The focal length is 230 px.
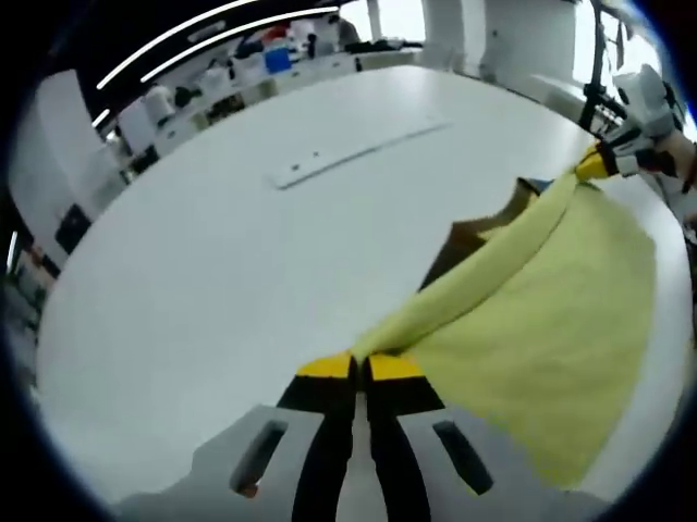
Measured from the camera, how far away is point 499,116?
316mm

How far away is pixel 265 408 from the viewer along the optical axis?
0.198 feet

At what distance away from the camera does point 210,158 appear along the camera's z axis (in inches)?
13.88

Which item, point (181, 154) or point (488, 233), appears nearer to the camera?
point (488, 233)

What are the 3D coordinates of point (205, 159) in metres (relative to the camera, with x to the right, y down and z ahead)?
(-0.303, -0.193, 0.359)

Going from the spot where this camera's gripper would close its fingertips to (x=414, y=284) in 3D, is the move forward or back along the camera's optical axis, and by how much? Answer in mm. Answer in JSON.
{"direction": "forward", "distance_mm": 22}

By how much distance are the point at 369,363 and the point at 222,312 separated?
12.2cm

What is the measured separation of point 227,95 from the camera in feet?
4.429

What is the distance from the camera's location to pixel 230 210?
229mm

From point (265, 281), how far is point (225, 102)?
4.828m

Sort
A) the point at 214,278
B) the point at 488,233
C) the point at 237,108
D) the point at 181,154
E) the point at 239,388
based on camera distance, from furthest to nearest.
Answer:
the point at 237,108, the point at 181,154, the point at 214,278, the point at 488,233, the point at 239,388

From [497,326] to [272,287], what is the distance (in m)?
0.152

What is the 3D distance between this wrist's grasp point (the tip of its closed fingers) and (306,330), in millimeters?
32

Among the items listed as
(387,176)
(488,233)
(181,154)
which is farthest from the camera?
(181,154)

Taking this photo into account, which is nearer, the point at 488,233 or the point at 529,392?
the point at 529,392

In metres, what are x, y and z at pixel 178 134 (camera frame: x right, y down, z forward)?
(-1.450, -0.987, 1.252)

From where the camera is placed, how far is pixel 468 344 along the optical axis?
109 mm

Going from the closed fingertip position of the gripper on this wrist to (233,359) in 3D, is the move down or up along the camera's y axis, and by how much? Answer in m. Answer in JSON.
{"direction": "down", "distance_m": 0.019}

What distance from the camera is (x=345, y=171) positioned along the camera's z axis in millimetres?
237

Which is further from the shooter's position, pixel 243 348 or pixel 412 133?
pixel 412 133

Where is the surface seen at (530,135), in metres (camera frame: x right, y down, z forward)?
(0.294, -0.205, 0.269)

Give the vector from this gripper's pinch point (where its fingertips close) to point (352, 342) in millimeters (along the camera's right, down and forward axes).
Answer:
(0, 0, 6)

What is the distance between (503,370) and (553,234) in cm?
12.8

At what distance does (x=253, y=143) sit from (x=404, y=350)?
1.313 feet

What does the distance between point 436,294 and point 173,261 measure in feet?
0.842

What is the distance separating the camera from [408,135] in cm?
27.5

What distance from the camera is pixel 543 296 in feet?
0.379
